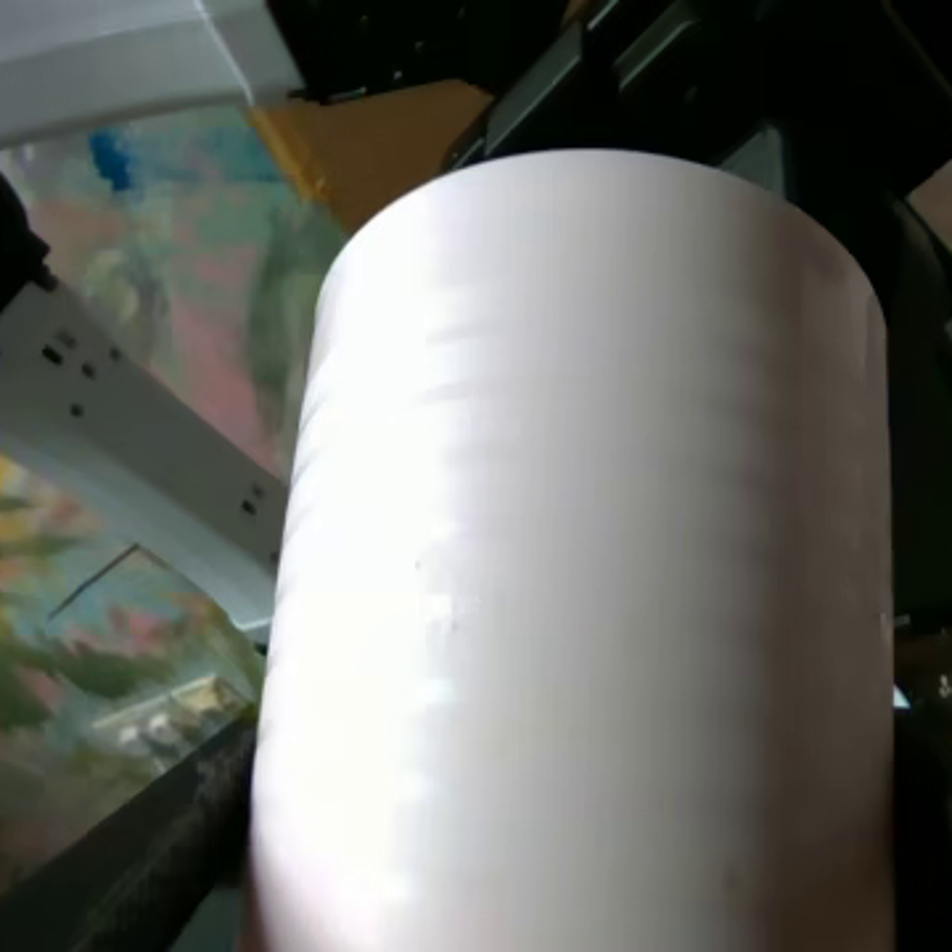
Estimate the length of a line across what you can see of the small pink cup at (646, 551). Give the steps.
Real size ≈ 6.2 cm
Opposite edges: (284, 551), (889, 551)
Size in the image = 889 - 284 = 605 px
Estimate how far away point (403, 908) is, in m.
0.065
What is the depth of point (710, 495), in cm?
7.5
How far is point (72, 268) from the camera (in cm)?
90.7
